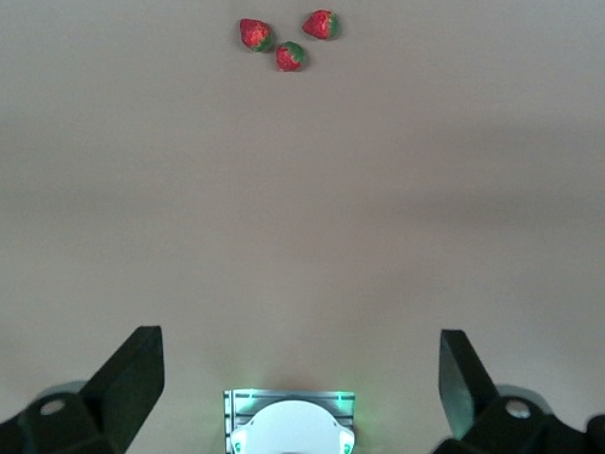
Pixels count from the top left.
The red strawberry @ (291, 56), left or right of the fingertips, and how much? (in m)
left: 0.036 m
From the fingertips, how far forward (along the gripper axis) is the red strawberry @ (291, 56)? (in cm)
38.0 cm
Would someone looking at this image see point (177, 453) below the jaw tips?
yes
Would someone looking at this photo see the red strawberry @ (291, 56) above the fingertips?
yes
